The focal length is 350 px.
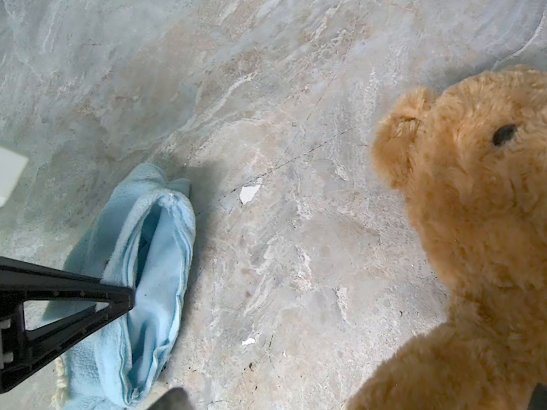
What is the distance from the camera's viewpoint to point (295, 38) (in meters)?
0.33

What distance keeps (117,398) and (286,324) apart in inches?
5.55

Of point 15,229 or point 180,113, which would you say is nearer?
point 180,113

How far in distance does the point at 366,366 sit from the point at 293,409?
0.06m

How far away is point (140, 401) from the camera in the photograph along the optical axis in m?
0.31

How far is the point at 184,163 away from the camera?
360mm

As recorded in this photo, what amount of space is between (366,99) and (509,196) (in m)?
0.17

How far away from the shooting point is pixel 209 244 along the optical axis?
0.32 metres

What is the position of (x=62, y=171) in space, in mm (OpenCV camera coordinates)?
(-220, -34, 451)

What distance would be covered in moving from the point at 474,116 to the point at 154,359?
284mm

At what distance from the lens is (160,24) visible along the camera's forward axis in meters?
0.44

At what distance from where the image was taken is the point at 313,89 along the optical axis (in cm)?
30.5

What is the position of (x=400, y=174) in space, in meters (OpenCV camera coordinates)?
(0.070, -0.016, 0.181)

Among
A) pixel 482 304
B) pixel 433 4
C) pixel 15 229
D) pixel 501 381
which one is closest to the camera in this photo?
pixel 501 381

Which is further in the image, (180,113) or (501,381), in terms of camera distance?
(180,113)

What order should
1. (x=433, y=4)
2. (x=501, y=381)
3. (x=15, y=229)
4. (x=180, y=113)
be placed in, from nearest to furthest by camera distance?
(x=501, y=381) < (x=433, y=4) < (x=180, y=113) < (x=15, y=229)

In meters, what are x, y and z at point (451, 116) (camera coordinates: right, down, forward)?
(0.087, -0.041, 0.155)

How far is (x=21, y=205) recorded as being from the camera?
470 mm

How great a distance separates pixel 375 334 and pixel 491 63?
203 mm

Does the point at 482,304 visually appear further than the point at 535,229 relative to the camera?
Yes

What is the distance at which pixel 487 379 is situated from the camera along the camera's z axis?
118 mm

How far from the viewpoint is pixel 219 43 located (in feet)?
1.25

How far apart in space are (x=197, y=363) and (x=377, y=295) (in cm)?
15.4
